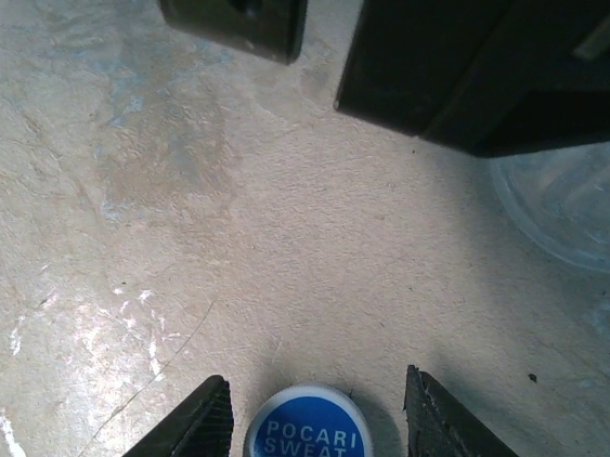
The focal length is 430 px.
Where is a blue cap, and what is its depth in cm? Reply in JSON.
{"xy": [308, 444], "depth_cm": 9.6}
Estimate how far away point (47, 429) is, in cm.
11.0
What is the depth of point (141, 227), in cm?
12.6
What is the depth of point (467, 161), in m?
0.129
